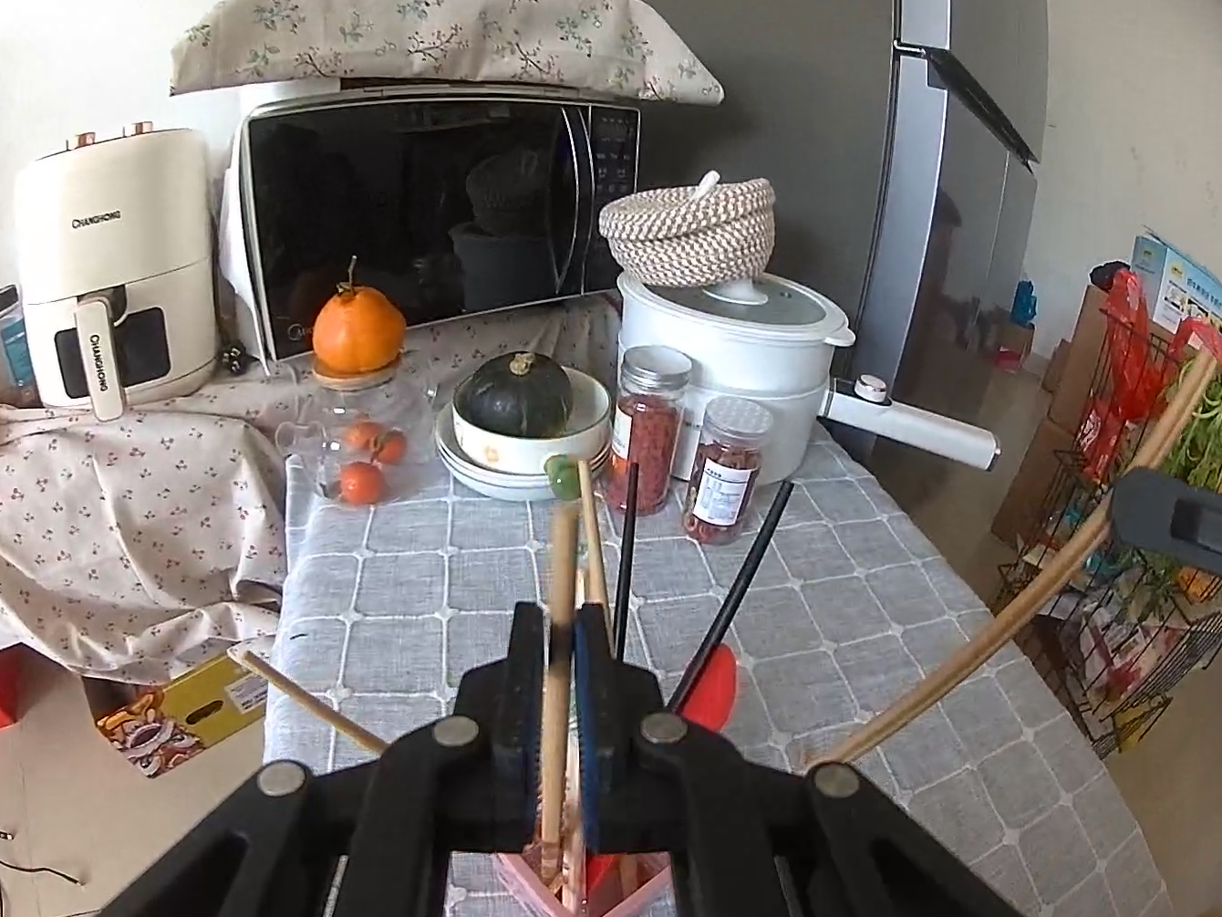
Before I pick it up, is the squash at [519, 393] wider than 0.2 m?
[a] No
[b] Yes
[a]
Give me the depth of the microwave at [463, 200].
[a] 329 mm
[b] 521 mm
[b]
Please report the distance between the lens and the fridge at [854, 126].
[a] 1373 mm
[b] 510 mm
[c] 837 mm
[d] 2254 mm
[b]
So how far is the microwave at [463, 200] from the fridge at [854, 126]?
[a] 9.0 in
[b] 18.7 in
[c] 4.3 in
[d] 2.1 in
[b]
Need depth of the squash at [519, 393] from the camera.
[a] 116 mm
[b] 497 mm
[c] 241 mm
[b]
